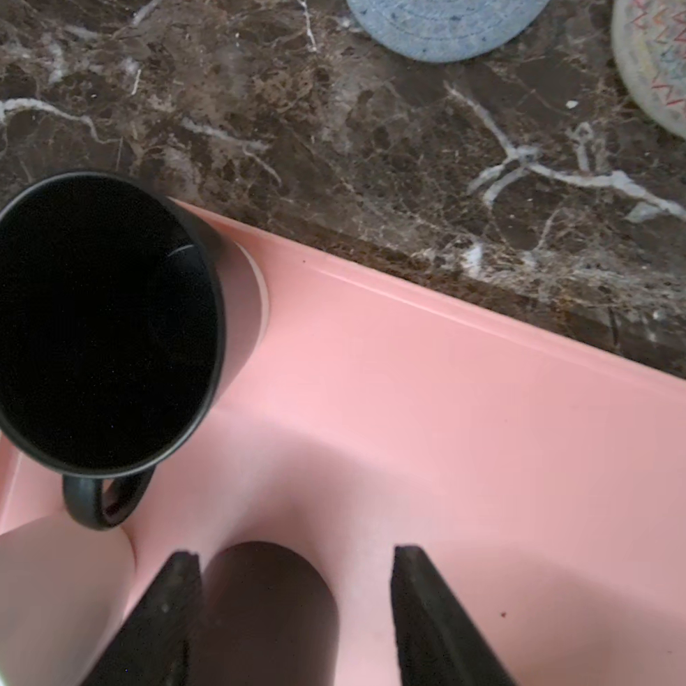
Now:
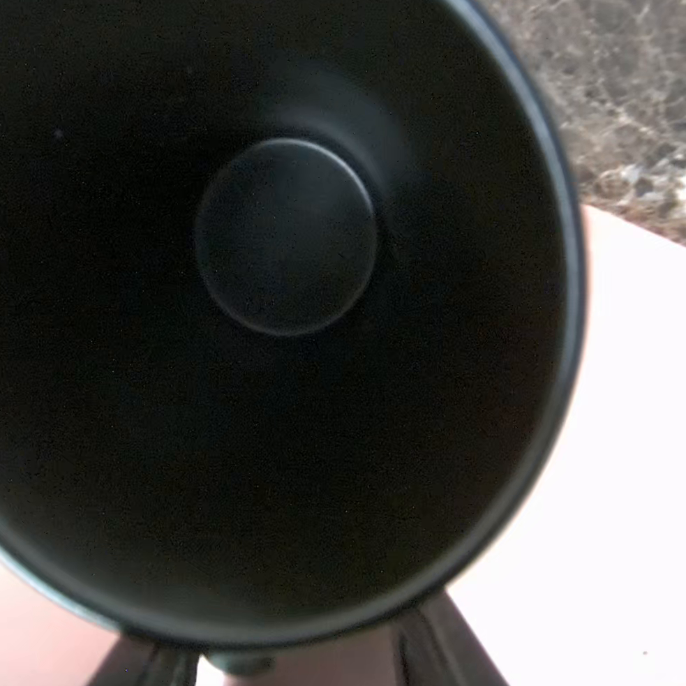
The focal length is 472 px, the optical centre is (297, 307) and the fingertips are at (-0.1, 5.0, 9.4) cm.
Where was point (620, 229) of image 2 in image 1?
[421, 295]
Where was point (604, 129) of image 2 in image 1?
[408, 227]
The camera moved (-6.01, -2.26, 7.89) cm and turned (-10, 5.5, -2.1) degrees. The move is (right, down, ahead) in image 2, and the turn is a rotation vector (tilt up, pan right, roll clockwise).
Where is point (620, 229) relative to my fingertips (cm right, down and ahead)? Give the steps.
Same point in image 1: (421, 295)
Lens distortion: small
Without the rotation = (421, 295) rotated by (10, -5.5, 2.1) degrees = (377, 216)
Parallax in x = 377 − 620 = -243 px
Pixels from centre = 377 − 297 = 80 px
Depth = (focal length × move right − pixels from centre × move ahead) / parallax = (472 × (-6.01) − 80 × 7.89) / (-243) = (-2836.72 − 631.2) / (-243) = -3467.92 / (-243) = 14.3 cm
Right of the camera ≈ 9.8 cm
Down from the camera ≈ -2.2 cm
From the fingertips = (right, down, depth) − fingertips = (9.8, -2.2, 14.3) − (-0.1, 5.0, 9.4) = (9.9, -7.2, 4.9) cm
Is that point where the fingertips would close? no
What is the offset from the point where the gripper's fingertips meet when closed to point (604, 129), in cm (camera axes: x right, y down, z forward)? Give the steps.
Same point in image 1: (408, 227)
Lens distortion: small
Without the rotation = (408, 227) rotated by (10, -5.5, 2.1) degrees = (369, 145)
Parallax in x = 369 − 604 = -235 px
Pixels from centre = 369 − 297 = 72 px
Depth = (focal length × move right − pixels from centre × move ahead) / parallax = (472 × (-6.01) − 72 × 7.89) / (-235) = (-2836.72 − 568.08) / (-235) = -3404.8 / (-235) = 14.5 cm
Right of the camera ≈ 9.4 cm
Down from the camera ≈ -5.1 cm
From the fingertips = (right, down, depth) − fingertips = (9.4, -5.1, 14.5) − (-0.1, 5.0, 9.4) = (9.5, -10.1, 5.1) cm
Is that point where the fingertips would close? no
